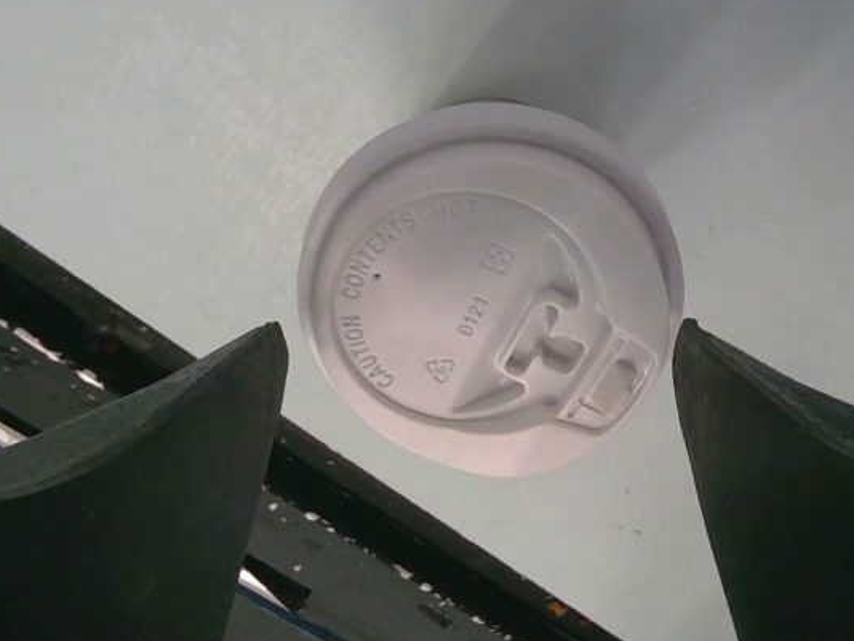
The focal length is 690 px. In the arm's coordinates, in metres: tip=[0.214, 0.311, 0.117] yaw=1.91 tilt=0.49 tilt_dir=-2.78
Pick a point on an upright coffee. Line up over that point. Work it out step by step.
Upright coffee: at (491, 309)
Where the gripper would land: (477, 329)
Offset right in the picture ~ 0.004 m
Offset up in the picture ~ 0.005 m
Picture right, in the arm's axes = (cos(yaw), sin(yaw)) = (cos(1.91), sin(1.91)) = (-0.333, 0.943)
Picture up, in the arm's axes = (-sin(yaw), cos(yaw)) = (-0.943, -0.333)
Move = offset right * picture right + offset up * picture up = 0.004 * (-0.333, 0.943) + 0.005 * (-0.943, -0.333) = (-0.006, 0.002) m
Goal = tip + move = (0.214, 0.311) + (-0.006, 0.002) = (0.208, 0.313) m
Length of the move = sqrt((-0.006)**2 + 0.002**2) = 0.006 m
Lined up already (within 0.02 m)? 0.006 < 0.02, so yes
